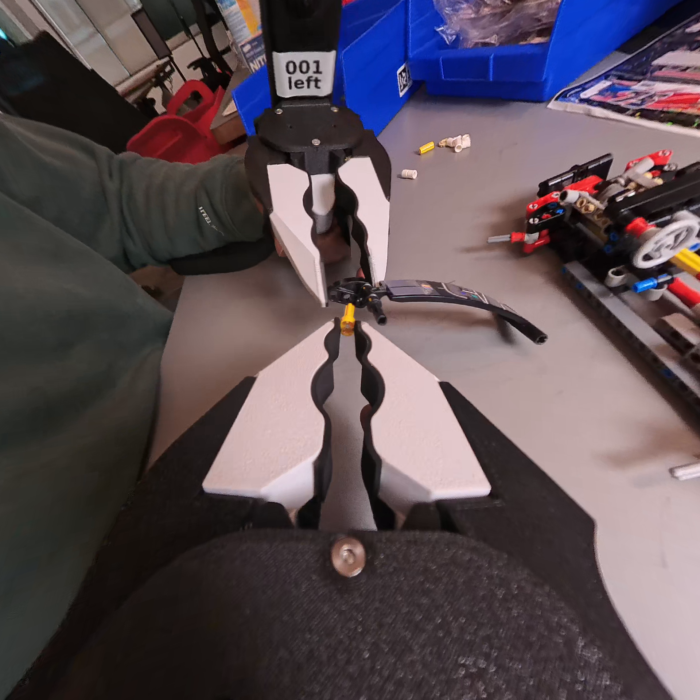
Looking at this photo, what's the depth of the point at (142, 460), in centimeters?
23.0
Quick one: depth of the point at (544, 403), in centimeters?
15.8
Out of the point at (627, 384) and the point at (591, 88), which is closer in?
point at (627, 384)
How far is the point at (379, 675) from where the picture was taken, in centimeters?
3.8
